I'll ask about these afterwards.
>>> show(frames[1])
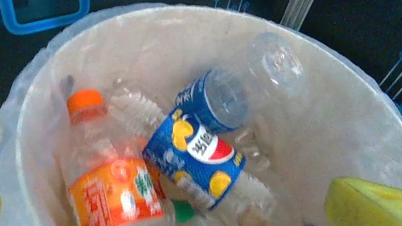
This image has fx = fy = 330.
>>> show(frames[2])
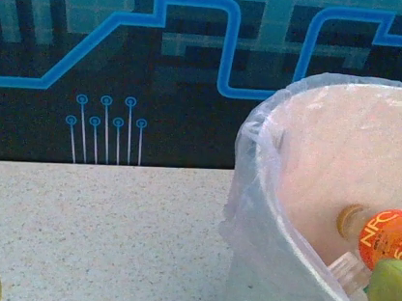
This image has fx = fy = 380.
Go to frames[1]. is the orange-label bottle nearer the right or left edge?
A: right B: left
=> B
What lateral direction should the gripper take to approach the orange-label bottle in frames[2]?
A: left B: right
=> B
